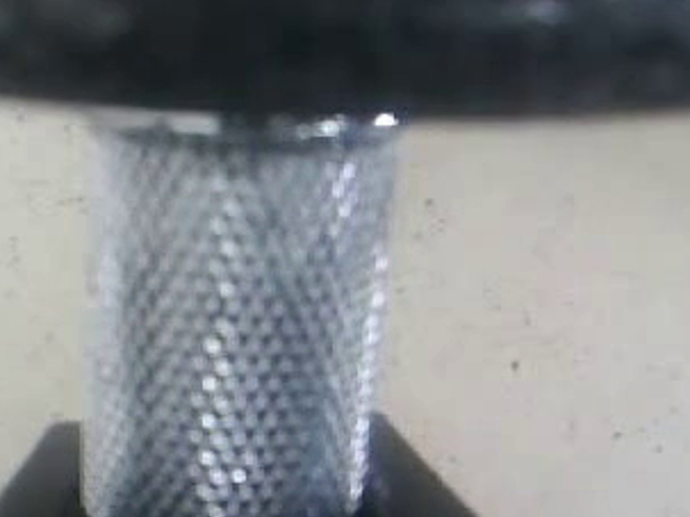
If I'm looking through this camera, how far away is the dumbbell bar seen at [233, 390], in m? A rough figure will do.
0.10 m
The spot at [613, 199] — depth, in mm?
200 mm
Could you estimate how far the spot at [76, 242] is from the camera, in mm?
189 mm
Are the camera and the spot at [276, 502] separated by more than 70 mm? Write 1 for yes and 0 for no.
1
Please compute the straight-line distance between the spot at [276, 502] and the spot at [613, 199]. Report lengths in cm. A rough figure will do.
11 cm
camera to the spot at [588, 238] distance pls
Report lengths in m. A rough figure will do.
0.20 m
